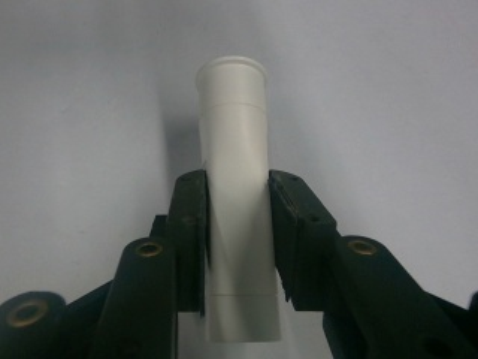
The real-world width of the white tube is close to 1.5 cm.
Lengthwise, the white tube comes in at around 7.4 cm.
